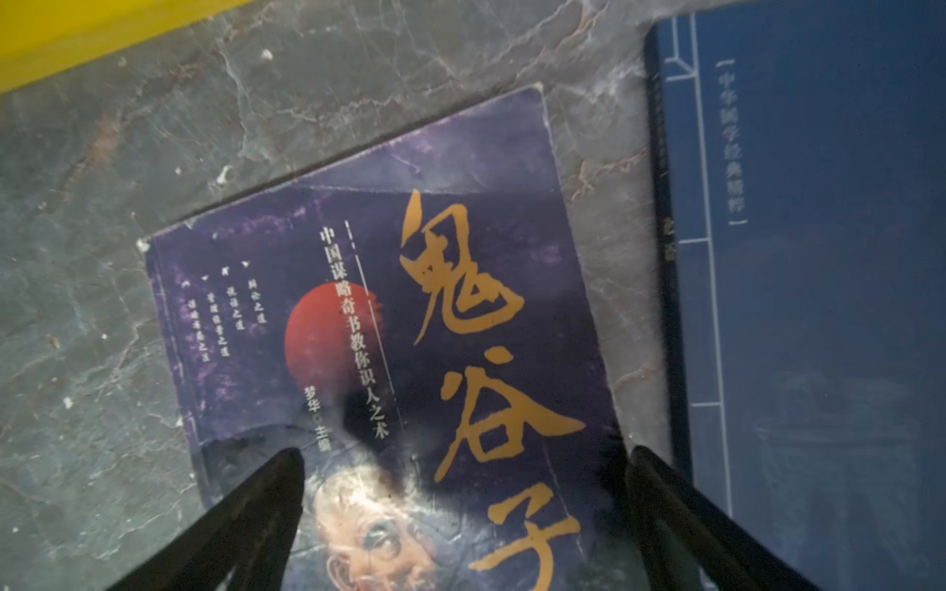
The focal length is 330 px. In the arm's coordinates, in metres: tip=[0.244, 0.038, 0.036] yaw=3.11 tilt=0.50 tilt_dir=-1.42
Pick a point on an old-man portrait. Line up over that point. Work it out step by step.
Old-man portrait: pixel (380, 542)
Where the gripper would land: (472, 449)
Gap right in the picture ≈ -0.033 m
Gap up in the picture ≈ -0.033 m
Picture right, in the arm's axes = (cos(yaw), sin(yaw)) = (cos(3.11), sin(3.11)) = (-1.000, 0.032)
Picture up, in the arm's axes = (-sin(yaw), cos(yaw)) = (-0.032, -1.000)
Move = gap right × picture right + gap up × picture up = -0.033 × (-1.000, 0.032) + (-0.033) × (-0.032, -1.000) = (0.034, 0.032) m
New position = tip + move = (0.244, 0.038) + (0.034, 0.032) = (0.278, 0.070) m
Length of the move = √(0.034² + 0.032²) = 0.047 m
Lined up before the move (within 0.02 m)? 0.047 ≥ 0.02, so no
